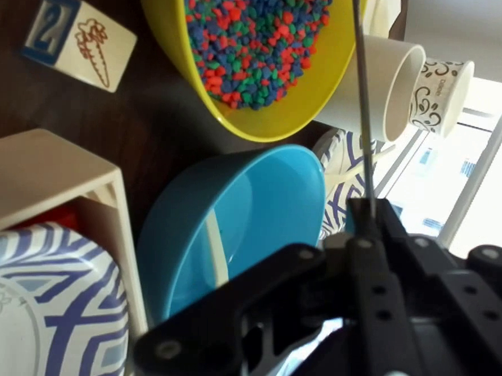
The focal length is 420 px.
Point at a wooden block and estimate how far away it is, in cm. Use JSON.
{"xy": [77, 42], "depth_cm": 17.3}
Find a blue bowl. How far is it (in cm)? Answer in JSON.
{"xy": [259, 186], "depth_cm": 35.4}
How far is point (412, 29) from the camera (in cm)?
161.9
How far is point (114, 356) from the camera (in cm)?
21.1
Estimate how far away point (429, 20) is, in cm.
155.6
